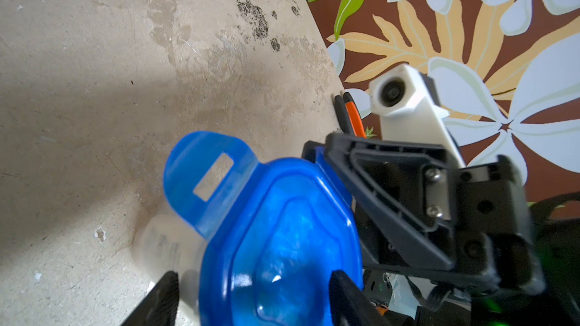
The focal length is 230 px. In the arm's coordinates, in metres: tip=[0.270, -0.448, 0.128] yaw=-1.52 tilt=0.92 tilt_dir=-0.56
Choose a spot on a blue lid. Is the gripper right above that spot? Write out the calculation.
Blue lid: pixel (282, 237)
Going straight down, the gripper lands at: (257, 285)
Offset right in the image ~ 0.003 m
Offset up in the image ~ 0.019 m
Image right, in the arm's axes = (cos(yaw), sin(yaw)) = (cos(-1.52), sin(-1.52)) = (0.051, -0.999)
Image up, in the arm's axes = (-sin(yaw), cos(yaw)) = (0.999, 0.051)
Move = offset right * image right + offset up * image up = 0.003 * (0.051, -0.999) + 0.019 * (0.999, 0.051) = (0.019, -0.002) m
New position = tip + move = (0.270, -0.448) + (0.019, -0.002) = (0.289, -0.450) m
Length of the move = sqrt(0.019**2 + (-0.002)**2) = 0.019 m
Lined up (within 0.02 m)? 0.019 < 0.02, so yes
